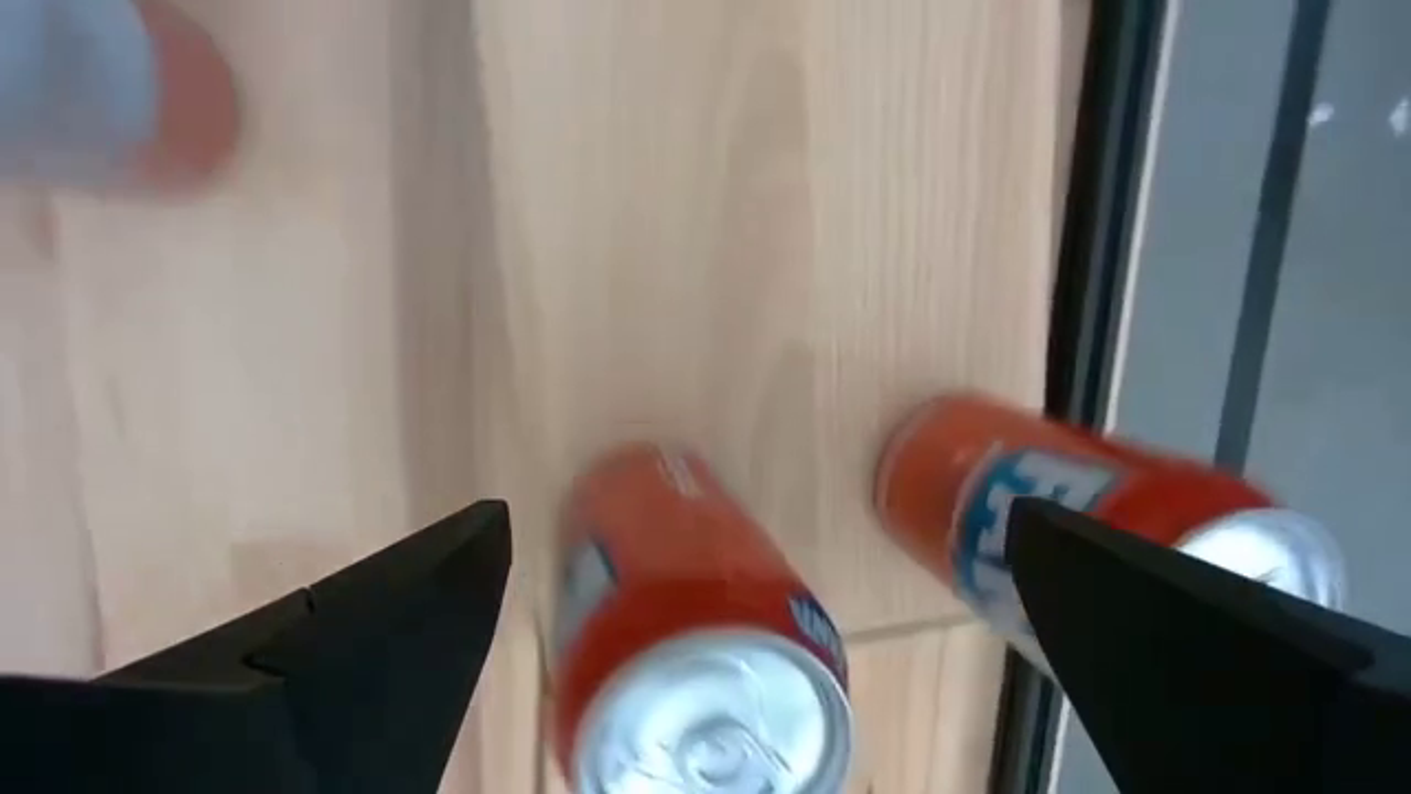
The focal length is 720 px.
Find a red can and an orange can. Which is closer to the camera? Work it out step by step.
Red can: pixel (973, 455), depth ~ 20.9 cm
Orange can: pixel (697, 669), depth ~ 12.8 cm
Comparison: 12.8 < 20.9
Answer: orange can
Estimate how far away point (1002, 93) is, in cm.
24.1
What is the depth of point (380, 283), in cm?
26.1
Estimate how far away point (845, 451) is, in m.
0.256
